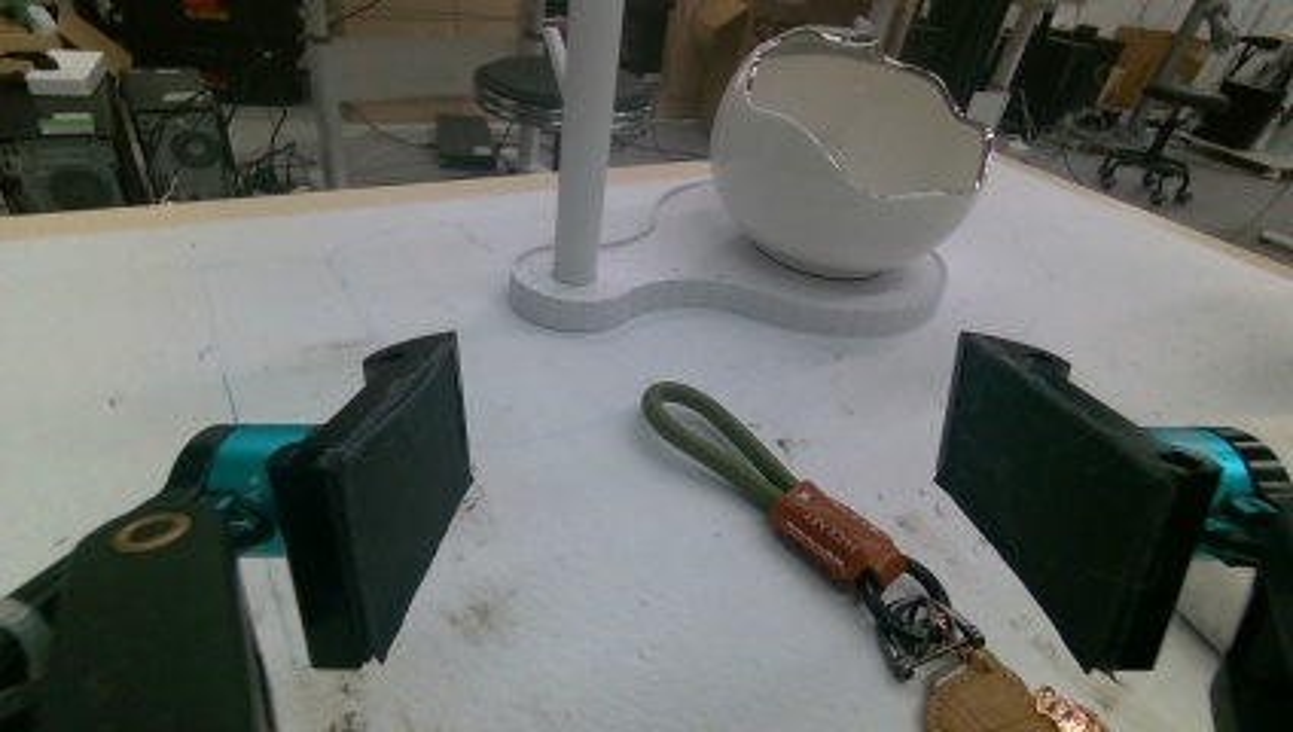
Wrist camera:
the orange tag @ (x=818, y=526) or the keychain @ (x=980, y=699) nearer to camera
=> The keychain.
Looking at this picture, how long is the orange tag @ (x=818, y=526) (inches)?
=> 1.5 in.
